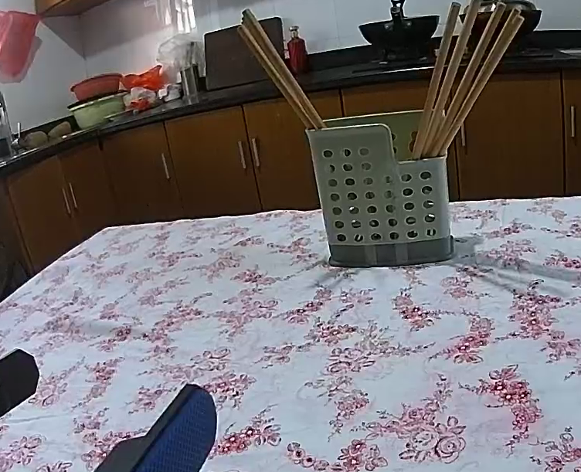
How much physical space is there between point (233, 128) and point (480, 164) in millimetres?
927

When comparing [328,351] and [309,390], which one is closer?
[309,390]

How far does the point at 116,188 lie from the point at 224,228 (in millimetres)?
1614

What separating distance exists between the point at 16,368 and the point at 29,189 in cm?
179.8

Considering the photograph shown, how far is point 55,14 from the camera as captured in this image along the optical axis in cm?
228.5

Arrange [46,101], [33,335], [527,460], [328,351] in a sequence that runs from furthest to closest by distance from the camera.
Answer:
[46,101], [33,335], [328,351], [527,460]

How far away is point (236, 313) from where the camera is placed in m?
0.448

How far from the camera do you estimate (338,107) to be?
1.632 metres

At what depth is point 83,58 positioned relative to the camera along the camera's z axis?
261.2 cm

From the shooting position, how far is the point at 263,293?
471mm

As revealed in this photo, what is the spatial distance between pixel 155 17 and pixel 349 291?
95.76 inches

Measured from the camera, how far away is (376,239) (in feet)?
1.532

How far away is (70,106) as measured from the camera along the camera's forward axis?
2.400 m

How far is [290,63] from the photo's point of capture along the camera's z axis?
2.162 metres

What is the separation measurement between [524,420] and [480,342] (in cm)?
8.7

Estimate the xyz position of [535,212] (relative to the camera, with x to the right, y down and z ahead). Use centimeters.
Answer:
(29.4, -3.0, 52.1)

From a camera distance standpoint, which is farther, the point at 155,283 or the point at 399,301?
the point at 155,283

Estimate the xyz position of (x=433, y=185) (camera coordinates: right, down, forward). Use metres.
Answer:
(0.133, -0.048, 0.432)

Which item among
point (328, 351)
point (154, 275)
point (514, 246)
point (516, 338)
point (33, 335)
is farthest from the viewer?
point (154, 275)

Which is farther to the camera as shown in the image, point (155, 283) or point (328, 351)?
point (155, 283)

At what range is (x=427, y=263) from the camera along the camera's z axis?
45.7cm

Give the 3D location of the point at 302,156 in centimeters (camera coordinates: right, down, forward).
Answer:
(3.9, -29.2, 174.9)

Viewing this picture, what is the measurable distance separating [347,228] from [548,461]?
1.008 ft
